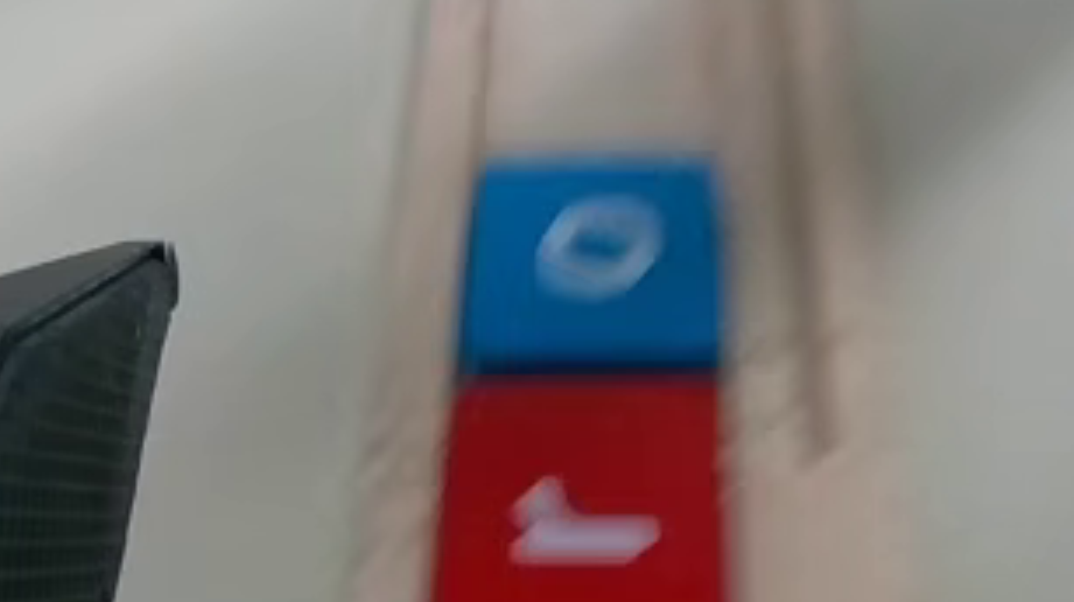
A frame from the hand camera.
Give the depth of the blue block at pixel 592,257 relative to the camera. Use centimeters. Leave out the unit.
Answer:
16
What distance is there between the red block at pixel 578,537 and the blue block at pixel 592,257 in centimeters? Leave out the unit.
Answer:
3
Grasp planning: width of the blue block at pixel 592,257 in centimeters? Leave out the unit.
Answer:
3
